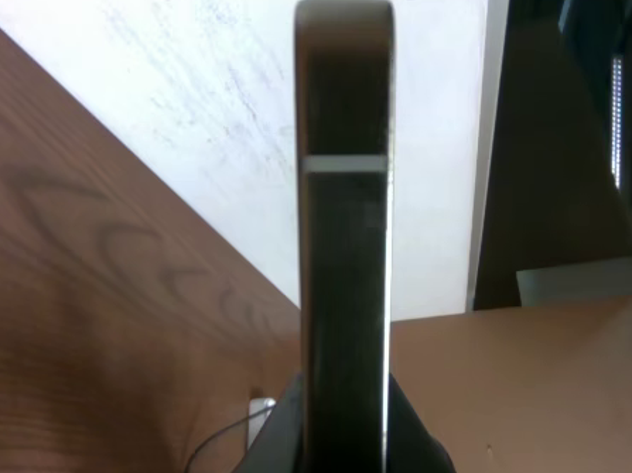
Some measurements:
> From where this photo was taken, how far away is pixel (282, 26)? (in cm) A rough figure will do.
approx. 36 cm
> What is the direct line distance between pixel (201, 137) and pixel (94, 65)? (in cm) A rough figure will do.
approx. 12 cm
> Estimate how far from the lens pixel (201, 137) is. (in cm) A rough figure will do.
approx. 48 cm
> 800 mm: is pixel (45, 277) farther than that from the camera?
no
